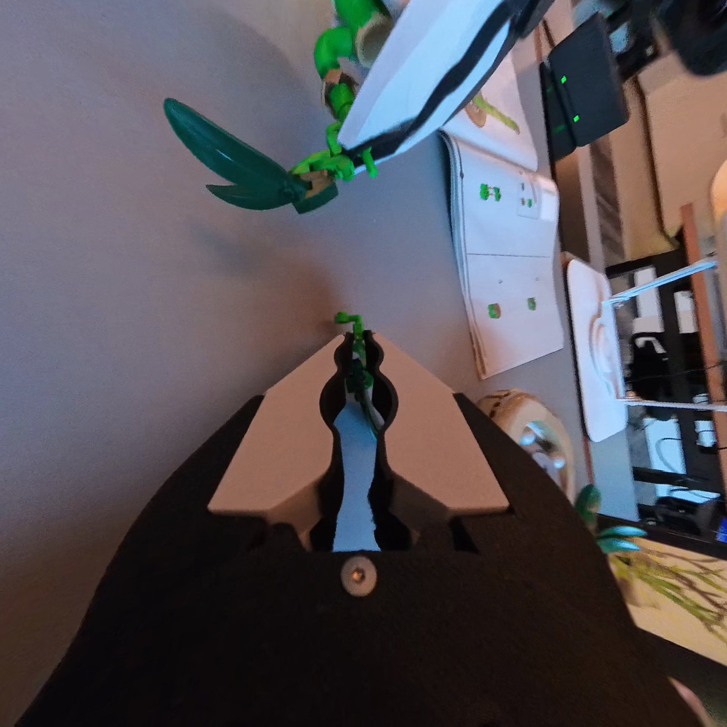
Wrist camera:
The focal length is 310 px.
How far does the open instruction booklet located at (507, 255) lie from the point of view of this shot? In centimeters, please. 27.4 cm
Figure out the depth difference between the spot at (220, 211) and the closer spot at (233, 459)
In centimeters, please. 5.4 cm
Please estimate how far the spot at (698, 173) lies from the open instruction booklet located at (507, 255). In centimeters, please. 642.0 cm
From where this photo was taken, how far away is the spot at (528, 203)? In centimeters, please. 28.6 cm
Please determine whether the spot at (520, 116) is closer to the camera than the spot at (223, 337). True or false? false
how far is the spot at (233, 459) from the spot at (520, 116) in real life
In centimeters, please. 43.0 cm
How far apart are the spot at (220, 211) and the spot at (223, 337) in real space, point to point? In centimeters, please. 5.4 cm
